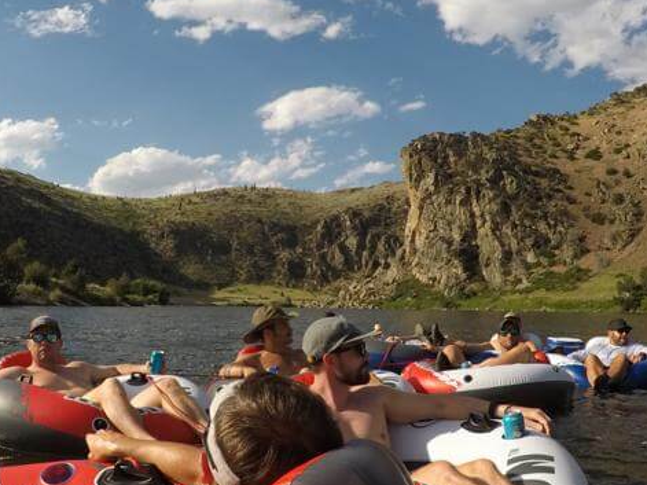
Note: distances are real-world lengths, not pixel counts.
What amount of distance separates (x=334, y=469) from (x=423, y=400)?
388cm

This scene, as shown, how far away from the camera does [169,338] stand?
25.9 m

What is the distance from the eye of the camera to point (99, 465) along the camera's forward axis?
4514 millimetres

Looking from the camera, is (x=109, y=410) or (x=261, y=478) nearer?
(x=261, y=478)

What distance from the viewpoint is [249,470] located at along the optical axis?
221 cm

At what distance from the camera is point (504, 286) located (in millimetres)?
62652

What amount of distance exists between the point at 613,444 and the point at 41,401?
5825 millimetres

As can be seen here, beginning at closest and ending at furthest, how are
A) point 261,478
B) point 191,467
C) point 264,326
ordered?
point 261,478
point 191,467
point 264,326

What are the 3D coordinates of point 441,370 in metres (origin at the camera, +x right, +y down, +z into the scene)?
(1.54, 1.71, 10.69)

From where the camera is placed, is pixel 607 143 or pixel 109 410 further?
pixel 607 143

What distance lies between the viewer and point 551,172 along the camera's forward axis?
68.0 meters

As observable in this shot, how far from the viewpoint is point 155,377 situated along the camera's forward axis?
758cm

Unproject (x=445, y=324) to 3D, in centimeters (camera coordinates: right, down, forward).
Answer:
(576, 400, 3865)

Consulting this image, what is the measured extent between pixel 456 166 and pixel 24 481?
7111 centimetres

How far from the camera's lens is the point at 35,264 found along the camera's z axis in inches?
2197

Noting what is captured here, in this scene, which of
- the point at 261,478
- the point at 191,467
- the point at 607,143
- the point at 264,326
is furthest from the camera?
the point at 607,143

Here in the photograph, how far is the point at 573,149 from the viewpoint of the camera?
234 ft

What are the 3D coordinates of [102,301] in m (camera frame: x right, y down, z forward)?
(-17.59, 4.73, 61.88)

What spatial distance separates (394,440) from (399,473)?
351cm

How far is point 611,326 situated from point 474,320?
28.2 m

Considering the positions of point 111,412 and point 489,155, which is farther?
point 489,155

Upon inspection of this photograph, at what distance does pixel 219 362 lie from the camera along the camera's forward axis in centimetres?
1792

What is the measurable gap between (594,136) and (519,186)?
445 inches
